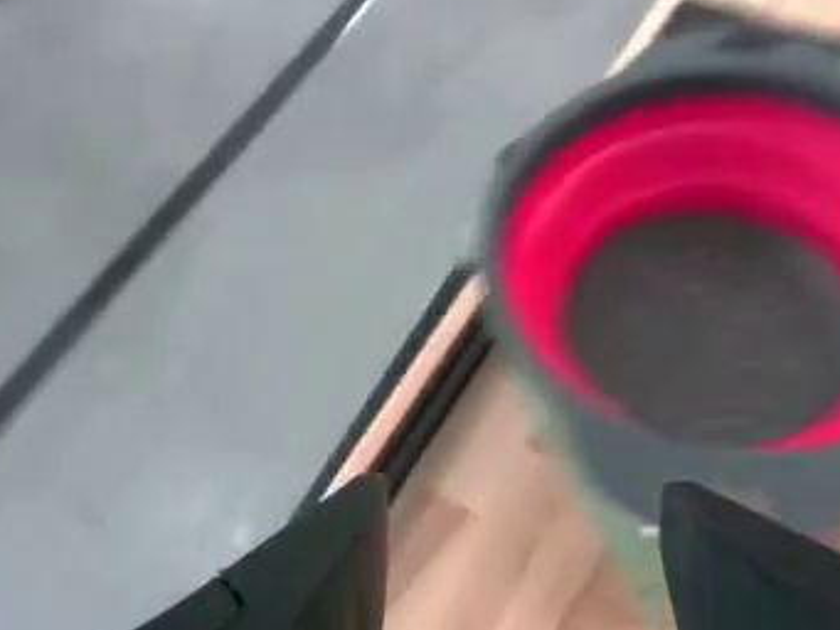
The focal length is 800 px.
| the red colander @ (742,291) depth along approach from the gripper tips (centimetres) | 27.4 |
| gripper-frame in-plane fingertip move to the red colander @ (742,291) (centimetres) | right: 12.7, then down: 3.8 |
